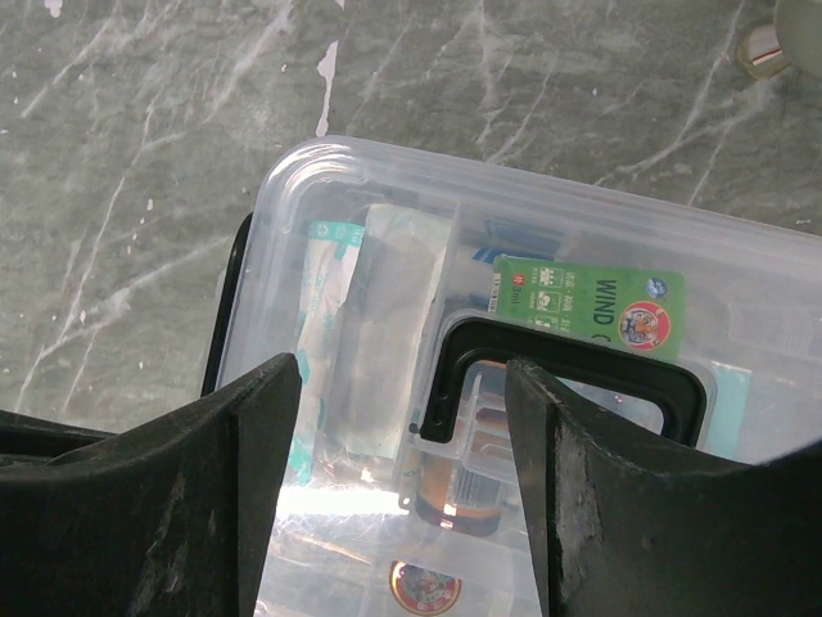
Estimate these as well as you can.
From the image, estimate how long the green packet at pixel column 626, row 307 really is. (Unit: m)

Approx. 0.057 meters

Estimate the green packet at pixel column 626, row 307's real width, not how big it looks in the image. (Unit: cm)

Approx. 2.1 centimeters

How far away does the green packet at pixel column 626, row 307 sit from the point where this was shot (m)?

Approx. 0.152 meters

